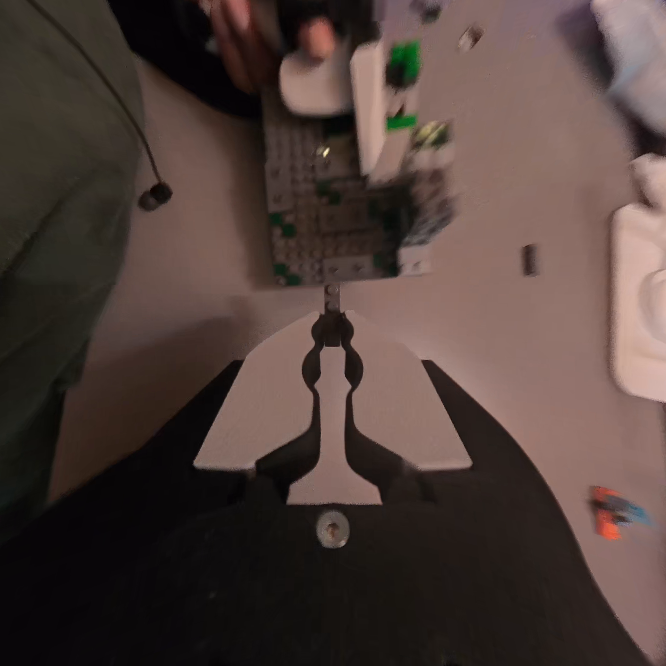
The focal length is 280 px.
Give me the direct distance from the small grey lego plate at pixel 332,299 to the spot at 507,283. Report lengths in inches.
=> ~9.0 inches
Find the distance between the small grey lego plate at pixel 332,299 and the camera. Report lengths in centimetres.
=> ~13.9 centimetres
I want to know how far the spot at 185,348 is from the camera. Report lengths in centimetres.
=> ~19.9 centimetres
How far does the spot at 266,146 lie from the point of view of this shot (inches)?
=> ~7.0 inches
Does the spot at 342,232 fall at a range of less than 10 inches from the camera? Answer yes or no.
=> yes
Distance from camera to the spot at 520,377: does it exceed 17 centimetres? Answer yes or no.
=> yes
